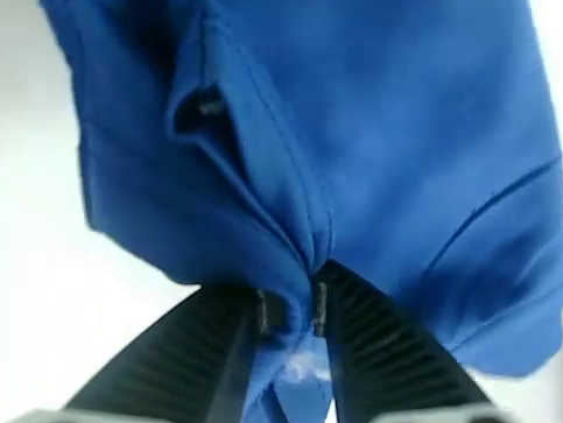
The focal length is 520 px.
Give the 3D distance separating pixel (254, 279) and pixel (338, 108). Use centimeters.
5.1 centimeters
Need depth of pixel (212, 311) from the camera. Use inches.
4.4 inches
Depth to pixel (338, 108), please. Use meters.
0.141 meters
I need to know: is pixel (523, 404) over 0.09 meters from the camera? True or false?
True
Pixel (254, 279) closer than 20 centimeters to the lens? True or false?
True
